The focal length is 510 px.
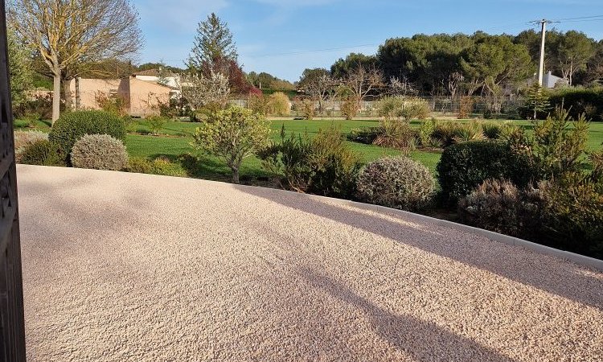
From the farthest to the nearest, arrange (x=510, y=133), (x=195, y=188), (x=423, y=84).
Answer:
1. (x=423, y=84)
2. (x=195, y=188)
3. (x=510, y=133)

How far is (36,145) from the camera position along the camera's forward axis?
12695 mm

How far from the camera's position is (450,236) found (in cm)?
602

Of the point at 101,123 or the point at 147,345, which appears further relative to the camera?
the point at 101,123

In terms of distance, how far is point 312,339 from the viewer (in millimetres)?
3402

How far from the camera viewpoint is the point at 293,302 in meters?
4.05

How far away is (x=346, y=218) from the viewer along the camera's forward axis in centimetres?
699

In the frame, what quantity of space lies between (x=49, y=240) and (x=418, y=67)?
61.6 meters

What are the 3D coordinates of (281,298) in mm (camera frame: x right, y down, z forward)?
(-160, 954, 4117)

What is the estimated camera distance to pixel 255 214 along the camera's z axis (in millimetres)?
7285

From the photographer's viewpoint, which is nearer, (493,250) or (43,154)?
(493,250)

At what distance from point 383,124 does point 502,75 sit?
4514 centimetres

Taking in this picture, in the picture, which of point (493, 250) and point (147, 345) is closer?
point (147, 345)

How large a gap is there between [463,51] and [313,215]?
181 ft

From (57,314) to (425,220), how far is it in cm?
460

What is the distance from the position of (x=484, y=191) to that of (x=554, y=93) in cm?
3462

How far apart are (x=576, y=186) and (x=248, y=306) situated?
407 cm

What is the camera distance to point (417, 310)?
387 centimetres

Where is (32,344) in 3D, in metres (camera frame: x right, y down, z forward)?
(-1.77, 1.07, 3.34)

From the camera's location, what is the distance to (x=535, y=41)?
6475cm

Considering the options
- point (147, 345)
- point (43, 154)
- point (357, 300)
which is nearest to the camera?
point (147, 345)

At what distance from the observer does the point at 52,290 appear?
4.34 meters

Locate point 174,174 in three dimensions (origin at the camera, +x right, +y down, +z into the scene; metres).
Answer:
(-2.78, -0.13, 11.10)
